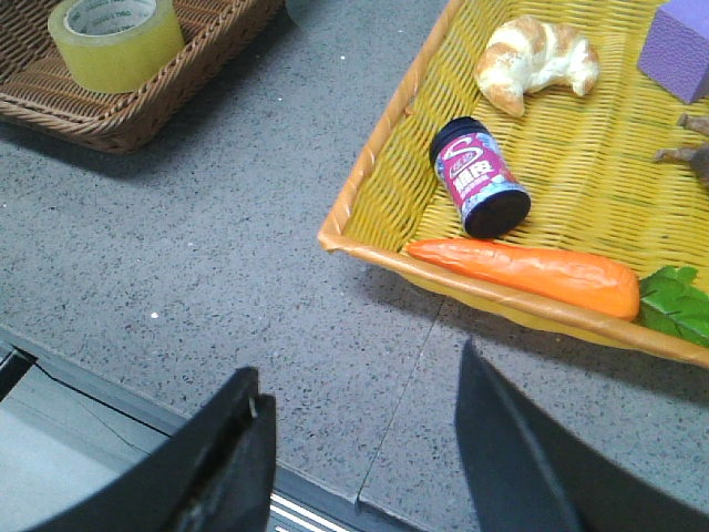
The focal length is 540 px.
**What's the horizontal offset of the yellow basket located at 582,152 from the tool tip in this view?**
right 18 cm

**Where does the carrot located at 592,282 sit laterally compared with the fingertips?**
right 13 cm

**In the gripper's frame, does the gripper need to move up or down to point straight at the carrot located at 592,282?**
down

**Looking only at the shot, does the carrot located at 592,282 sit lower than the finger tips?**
no

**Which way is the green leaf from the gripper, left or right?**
right

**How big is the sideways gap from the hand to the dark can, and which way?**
right 9 cm

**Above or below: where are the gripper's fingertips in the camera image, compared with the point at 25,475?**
above

